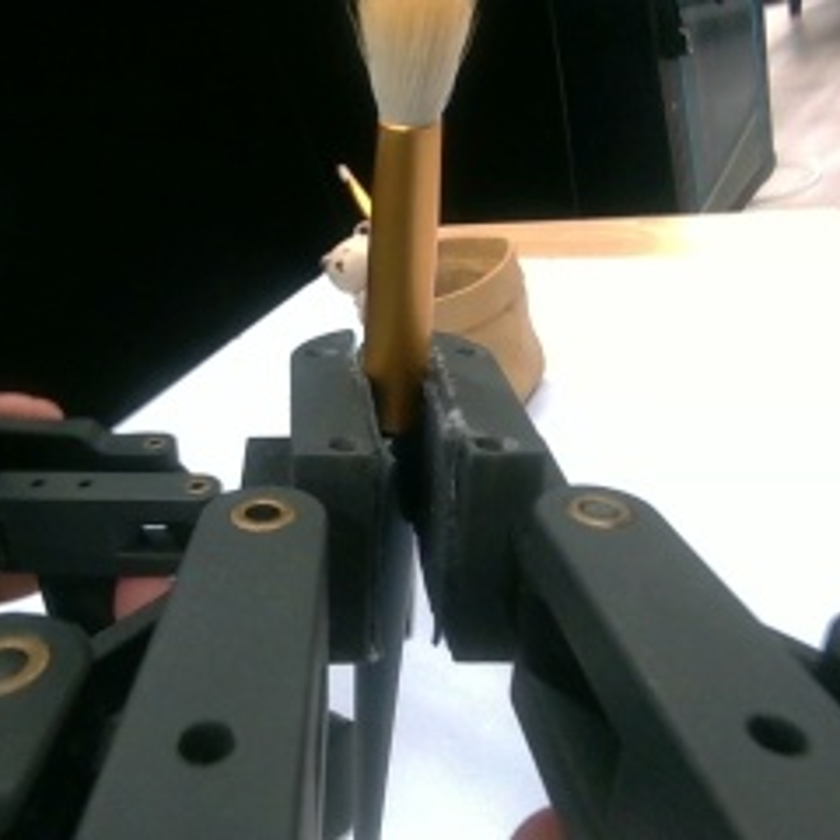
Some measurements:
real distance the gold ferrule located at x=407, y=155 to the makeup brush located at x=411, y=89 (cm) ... 0.8
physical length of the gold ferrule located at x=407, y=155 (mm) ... 38
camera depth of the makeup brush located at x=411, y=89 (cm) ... 8.5
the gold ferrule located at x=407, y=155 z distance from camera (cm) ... 9.0
